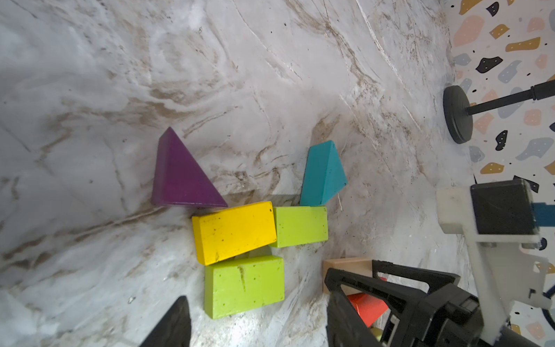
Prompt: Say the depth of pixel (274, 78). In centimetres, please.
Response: It's 22.0 cm away.

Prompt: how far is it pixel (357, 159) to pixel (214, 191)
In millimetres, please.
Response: They're about 203 mm apart.

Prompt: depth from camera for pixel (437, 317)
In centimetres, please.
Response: I'd estimate 15.8 cm.

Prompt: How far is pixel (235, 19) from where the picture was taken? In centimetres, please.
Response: About 20.0 cm from the camera.

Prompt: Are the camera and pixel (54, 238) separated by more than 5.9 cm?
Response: yes

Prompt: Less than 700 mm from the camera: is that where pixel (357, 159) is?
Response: yes

